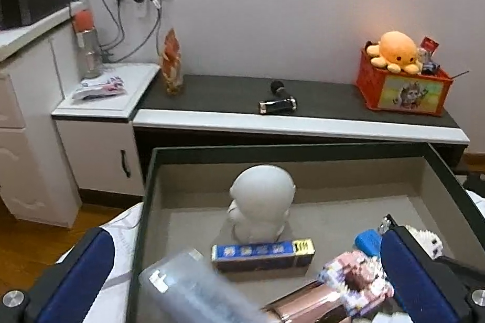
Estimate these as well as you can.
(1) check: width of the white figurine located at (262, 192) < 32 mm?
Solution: No.
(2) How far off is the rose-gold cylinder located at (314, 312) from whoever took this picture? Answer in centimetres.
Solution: Looks like 16.5 cm.
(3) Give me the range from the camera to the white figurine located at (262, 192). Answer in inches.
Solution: The camera is 9.2 in from the white figurine located at (262, 192).
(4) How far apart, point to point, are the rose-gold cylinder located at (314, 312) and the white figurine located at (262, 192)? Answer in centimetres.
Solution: That's roughly 9.6 cm.
